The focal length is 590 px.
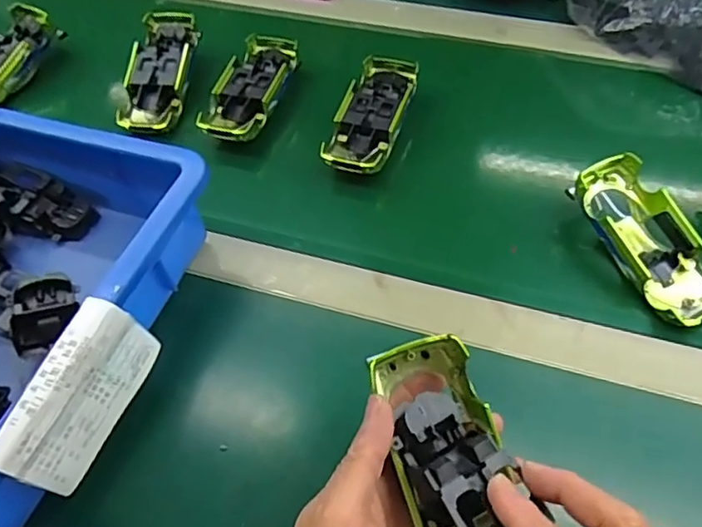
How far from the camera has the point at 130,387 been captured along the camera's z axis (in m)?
0.370

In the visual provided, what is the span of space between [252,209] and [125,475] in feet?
0.770

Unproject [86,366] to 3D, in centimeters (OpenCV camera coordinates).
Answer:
(-14.8, 5.8, 33.8)

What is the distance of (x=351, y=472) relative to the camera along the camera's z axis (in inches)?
10.51

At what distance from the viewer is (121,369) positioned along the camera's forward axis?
365 mm

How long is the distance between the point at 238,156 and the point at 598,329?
35.3cm

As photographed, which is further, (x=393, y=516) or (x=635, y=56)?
(x=635, y=56)

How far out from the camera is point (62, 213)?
47.6 cm

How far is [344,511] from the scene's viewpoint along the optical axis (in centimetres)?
25.5

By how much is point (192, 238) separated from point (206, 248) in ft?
0.090

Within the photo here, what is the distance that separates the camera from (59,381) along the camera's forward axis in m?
0.325

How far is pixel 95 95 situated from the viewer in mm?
673

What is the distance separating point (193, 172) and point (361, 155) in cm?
15.4

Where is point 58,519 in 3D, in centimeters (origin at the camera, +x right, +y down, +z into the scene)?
(-17.4, 15.2, 35.8)

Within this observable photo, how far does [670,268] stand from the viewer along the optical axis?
0.429 m

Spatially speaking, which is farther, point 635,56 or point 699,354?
point 635,56

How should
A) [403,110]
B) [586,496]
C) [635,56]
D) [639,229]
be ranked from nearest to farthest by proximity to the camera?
[586,496] → [639,229] → [403,110] → [635,56]

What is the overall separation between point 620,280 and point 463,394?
0.196 meters

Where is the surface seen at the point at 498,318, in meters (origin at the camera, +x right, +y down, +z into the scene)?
(0.104, 0.039, 0.414)

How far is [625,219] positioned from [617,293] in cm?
5.9

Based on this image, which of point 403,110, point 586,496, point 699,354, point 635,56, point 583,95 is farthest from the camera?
point 583,95

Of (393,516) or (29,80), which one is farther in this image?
(29,80)

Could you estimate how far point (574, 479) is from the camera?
248 millimetres
